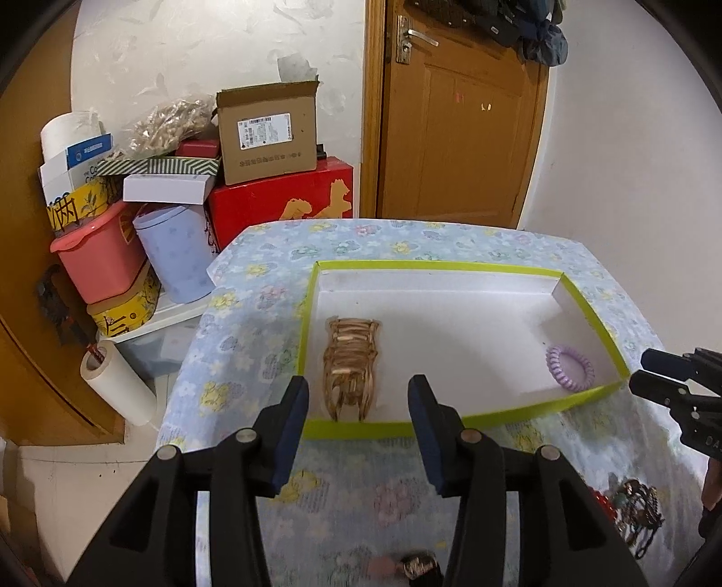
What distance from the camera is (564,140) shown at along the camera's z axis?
34.19 inches

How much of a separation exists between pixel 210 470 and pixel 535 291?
32.8 cm

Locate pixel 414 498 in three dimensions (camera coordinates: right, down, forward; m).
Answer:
(0.034, 0.110, 0.133)

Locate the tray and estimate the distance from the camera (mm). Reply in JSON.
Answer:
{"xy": [460, 338], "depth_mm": 223}

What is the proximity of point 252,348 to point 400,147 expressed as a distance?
0.861 meters

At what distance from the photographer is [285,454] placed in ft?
0.255

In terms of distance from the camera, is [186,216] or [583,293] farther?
[186,216]

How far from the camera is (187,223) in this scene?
52.8cm

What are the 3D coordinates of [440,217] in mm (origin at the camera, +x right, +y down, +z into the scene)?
(345, -383, 1076)

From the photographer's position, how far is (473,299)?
0.851ft

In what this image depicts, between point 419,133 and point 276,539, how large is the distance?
1.030 meters

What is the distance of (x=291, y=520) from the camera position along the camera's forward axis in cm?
12.1

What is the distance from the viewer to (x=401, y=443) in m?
0.160

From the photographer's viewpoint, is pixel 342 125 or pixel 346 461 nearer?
pixel 346 461

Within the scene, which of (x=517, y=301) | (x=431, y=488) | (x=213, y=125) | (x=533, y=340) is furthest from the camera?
(x=213, y=125)

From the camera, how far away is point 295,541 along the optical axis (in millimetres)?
112

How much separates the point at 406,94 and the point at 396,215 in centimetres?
45.7

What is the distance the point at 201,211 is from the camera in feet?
1.848
